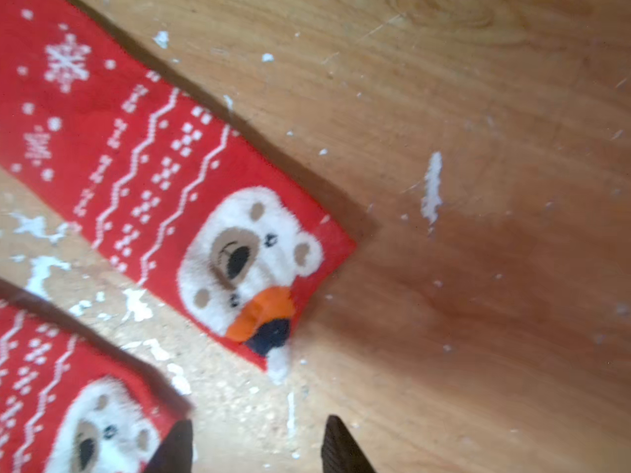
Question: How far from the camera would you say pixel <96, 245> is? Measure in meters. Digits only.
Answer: 0.143

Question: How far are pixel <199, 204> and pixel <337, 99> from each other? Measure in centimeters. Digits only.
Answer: 7.5

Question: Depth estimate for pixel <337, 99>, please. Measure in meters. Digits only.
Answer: 0.153

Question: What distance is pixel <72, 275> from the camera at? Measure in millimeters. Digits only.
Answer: 146

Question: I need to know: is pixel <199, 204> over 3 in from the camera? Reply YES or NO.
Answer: YES

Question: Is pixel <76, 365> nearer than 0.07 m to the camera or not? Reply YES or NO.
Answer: NO

